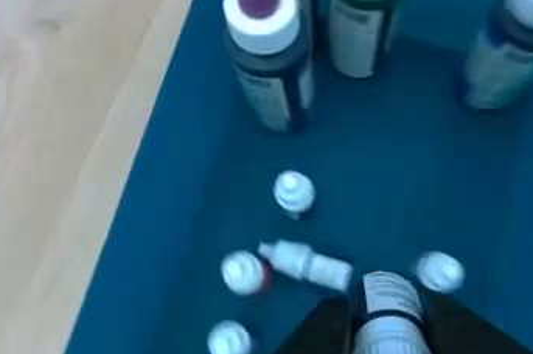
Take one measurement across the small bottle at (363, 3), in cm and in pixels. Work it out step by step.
Physical size ≈ 2.9 cm
Edges: (331, 0), (398, 8)
Apparent size = √((398 − 331)² + (8 − 0)²) = 67 px
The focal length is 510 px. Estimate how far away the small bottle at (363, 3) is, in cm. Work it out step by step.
Distance = focal length × physical size / apparent size = 510 × 2.9 / 67 = 22.1 cm
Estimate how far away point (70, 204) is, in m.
0.266
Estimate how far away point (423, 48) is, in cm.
28.7
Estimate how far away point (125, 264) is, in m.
0.220
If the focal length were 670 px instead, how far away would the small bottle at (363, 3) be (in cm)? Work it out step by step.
Distance = focal length × physical size / apparent size = 670 × 2.9 / 67 = 29.0 cm
